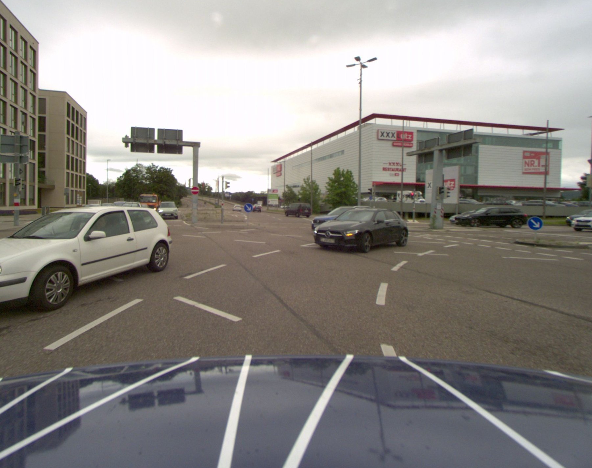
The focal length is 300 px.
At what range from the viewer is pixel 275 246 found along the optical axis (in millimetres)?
11486

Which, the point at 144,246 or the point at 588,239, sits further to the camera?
the point at 588,239

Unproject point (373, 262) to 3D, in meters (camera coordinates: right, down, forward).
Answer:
(2.11, 0.79, 9.23)

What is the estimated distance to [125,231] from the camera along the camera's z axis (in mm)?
6254

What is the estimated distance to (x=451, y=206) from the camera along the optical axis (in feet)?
153

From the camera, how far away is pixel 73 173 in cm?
5620

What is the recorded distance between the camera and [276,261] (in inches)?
346

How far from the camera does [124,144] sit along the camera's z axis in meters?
18.7

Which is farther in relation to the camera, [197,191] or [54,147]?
[54,147]

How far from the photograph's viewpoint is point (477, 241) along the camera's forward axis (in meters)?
16.6

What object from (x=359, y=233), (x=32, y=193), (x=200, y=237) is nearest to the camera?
(x=359, y=233)

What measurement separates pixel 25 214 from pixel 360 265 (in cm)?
4018

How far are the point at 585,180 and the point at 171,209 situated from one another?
86.0ft

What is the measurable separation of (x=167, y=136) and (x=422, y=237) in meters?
17.6

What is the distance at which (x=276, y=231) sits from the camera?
710 inches

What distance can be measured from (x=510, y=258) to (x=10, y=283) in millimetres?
13190

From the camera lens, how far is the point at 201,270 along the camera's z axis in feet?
23.6

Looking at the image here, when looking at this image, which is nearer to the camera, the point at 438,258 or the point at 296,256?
the point at 296,256

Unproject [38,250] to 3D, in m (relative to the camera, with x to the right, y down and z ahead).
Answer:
(-3.93, 0.26, 4.03)

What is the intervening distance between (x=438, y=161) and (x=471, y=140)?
2.70 m

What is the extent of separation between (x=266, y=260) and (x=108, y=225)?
4.51 meters

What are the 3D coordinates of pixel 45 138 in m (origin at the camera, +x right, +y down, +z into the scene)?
(-48.50, -18.16, 49.52)

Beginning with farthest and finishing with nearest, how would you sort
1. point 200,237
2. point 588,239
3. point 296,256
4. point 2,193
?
point 2,193, point 588,239, point 200,237, point 296,256
